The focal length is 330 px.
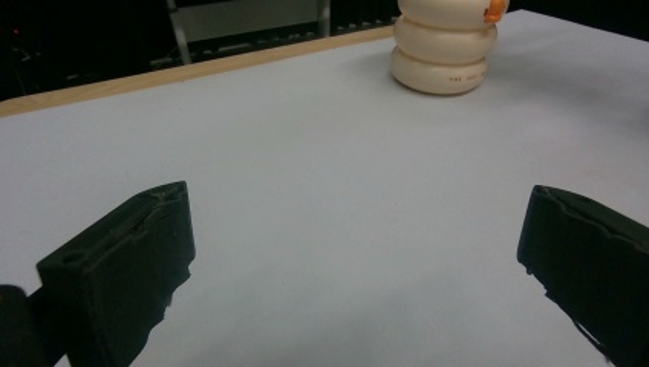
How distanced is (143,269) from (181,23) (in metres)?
1.808

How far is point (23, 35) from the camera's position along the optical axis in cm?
147.8

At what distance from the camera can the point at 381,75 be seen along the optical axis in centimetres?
38.6

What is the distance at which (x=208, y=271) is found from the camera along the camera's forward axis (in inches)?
7.48

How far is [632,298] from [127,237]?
9.5 cm

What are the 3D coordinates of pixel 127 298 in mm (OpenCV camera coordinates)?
(-37, 21, 61)

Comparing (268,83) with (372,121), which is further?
(268,83)

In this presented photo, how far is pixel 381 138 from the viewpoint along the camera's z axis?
29.0 centimetres

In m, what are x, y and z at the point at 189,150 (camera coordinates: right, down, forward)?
(-0.113, -0.028, 0.277)

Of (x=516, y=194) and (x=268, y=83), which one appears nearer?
(x=516, y=194)

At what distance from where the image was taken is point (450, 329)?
165 mm

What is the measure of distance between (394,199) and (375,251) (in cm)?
4.8

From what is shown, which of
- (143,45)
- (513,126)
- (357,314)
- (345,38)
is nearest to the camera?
(357,314)

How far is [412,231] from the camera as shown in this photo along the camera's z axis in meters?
0.211

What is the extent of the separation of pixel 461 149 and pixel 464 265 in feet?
0.390

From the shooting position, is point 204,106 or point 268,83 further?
point 268,83

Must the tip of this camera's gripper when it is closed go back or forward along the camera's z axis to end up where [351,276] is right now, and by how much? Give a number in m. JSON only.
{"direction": "forward", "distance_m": 0.074}

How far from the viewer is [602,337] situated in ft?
0.217

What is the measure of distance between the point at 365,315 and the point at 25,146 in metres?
0.314

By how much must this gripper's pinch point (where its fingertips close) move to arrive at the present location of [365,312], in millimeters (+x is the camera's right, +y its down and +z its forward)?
(11, 59, 58)

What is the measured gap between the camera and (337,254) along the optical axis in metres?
0.199

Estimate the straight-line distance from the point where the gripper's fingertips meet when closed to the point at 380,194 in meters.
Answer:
0.127

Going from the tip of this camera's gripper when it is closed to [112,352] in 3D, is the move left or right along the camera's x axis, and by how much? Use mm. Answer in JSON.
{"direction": "left", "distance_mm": 47}

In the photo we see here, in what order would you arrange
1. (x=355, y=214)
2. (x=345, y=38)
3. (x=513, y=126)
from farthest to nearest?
(x=345, y=38), (x=513, y=126), (x=355, y=214)

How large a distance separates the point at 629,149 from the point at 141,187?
395mm

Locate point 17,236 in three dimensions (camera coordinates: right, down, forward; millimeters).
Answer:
(-194, 33, 208)

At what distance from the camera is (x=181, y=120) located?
31.4cm
